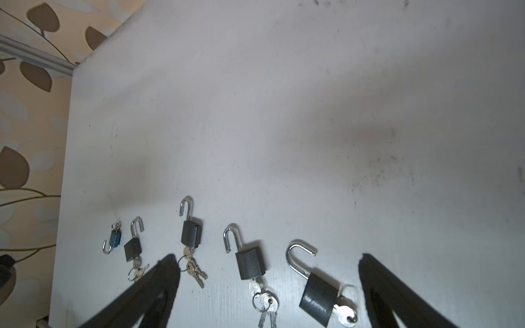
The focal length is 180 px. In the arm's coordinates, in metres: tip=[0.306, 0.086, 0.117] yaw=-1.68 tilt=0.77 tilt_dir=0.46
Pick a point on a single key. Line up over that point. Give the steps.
Single key: pixel (345, 313)
Going straight down, the gripper lands at: (315, 227)
Gap right in the picture: about 0.025 m
Gap up in the picture: about -0.069 m
Picture right, in the arm's axes = (cos(yaw), sin(yaw)) = (cos(-1.68), sin(-1.68)) = (-0.109, -0.994)
Picture up, in the arm's axes = (-sin(yaw), cos(yaw)) = (0.994, -0.109)
Move = gap right * picture right + gap up * picture up = 0.025 * (-0.109, -0.994) + (-0.069) * (0.994, -0.109) = (-0.071, -0.017) m
New position = tip + move = (0.306, 0.086) + (-0.071, -0.017) = (0.235, 0.069) m
Distance to move = sqrt((-0.071)^2 + (-0.017)^2) = 0.073 m
Lined up before moving (within 0.02 m)? 0.073 >= 0.02, so no
